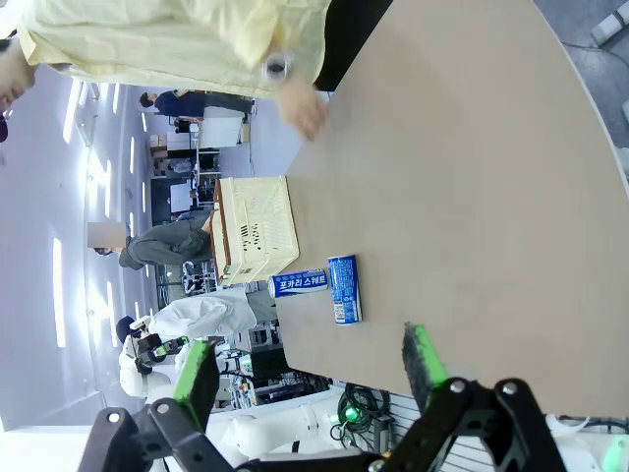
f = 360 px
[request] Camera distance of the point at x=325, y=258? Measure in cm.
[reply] 82.4 cm
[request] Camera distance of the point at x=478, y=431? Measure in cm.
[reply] 9.4 cm
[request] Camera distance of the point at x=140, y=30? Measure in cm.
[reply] 53.0 cm
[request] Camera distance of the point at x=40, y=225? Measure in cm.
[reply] 271.7 cm
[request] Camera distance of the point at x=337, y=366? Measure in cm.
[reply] 81.4 cm
